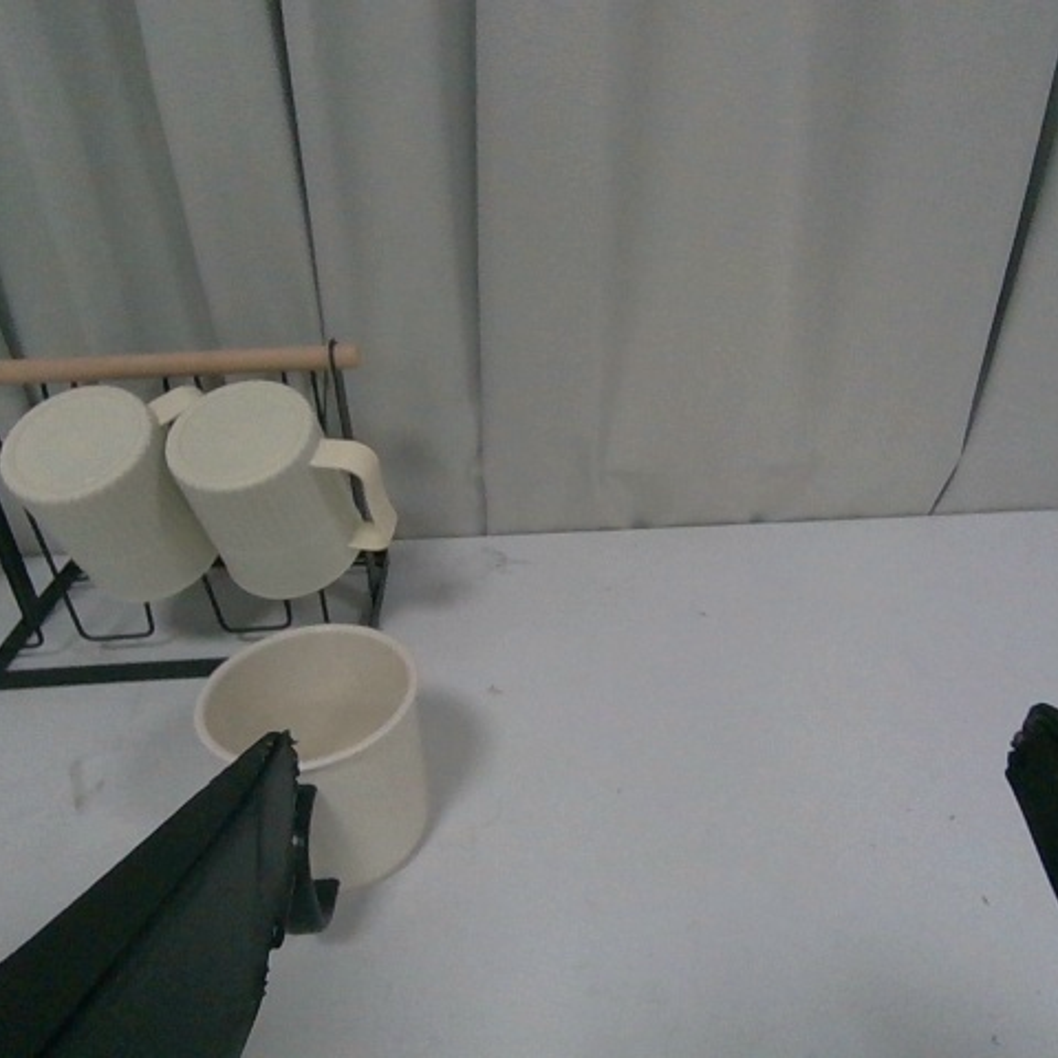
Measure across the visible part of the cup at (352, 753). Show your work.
Actual span ≈ 11.6 cm
Opposite edges: (259, 642), (420, 835)
Span in the image = √((420 − 259)² + (835 − 642)²) = 251 px
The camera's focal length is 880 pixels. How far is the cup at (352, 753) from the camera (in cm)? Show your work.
Depth = focal length × actual span ÷ span in the image = 880 × 11.6 ÷ 251 = 40.7 cm
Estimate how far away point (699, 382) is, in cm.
57.8
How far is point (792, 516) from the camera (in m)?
0.660
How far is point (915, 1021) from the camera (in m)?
0.335
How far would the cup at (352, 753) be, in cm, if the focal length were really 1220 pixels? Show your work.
Depth = focal length × actual span ÷ span in the image = 1220 × 11.6 ÷ 251 = 56.4 cm
